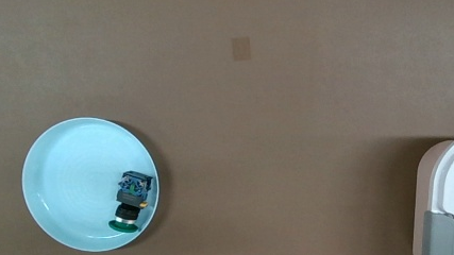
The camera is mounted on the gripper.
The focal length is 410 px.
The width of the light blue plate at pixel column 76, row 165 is 7.2 in.
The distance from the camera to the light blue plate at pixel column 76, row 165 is 22.4 in.
